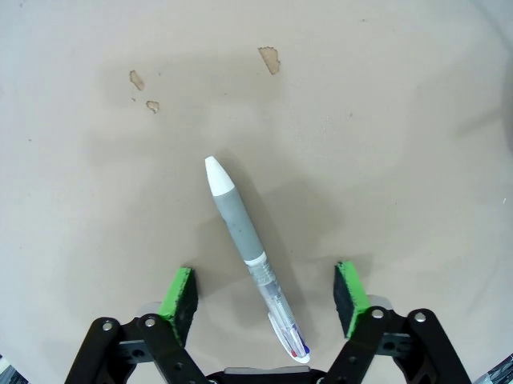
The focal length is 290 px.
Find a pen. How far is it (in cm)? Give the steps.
Location: (230, 207)
Edge pixels: (246, 264), (266, 255)
Apparent size = sqrt((266 - 246)^2 + (264 - 255)^2) = 22 px
Real size ≈ 1.0 cm
Distance from the camera = focal length * real size / apparent size = 290 * 1.0 / 22 = 13.2 cm
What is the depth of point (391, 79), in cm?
11.5
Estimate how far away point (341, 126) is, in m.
0.123
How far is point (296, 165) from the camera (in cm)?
12.8
